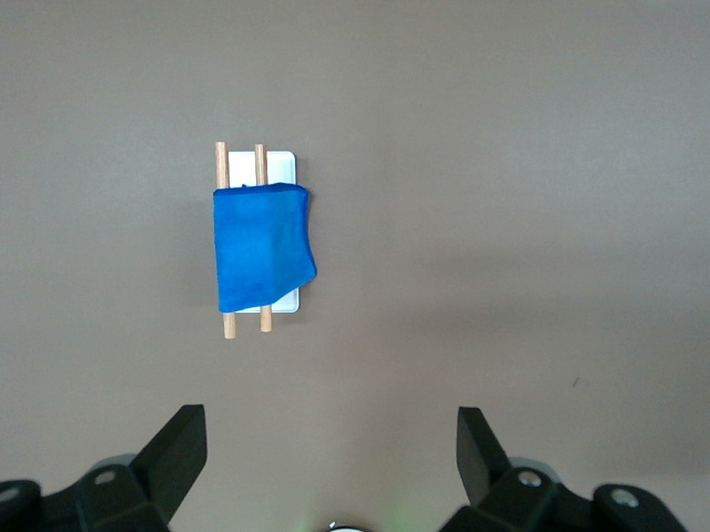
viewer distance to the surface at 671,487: 28.4 inches
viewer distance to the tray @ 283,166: 24.5 inches
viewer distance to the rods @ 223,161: 19.8 inches
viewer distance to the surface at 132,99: 24.2 inches
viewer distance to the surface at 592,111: 24.6 inches
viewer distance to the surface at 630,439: 27.8 inches
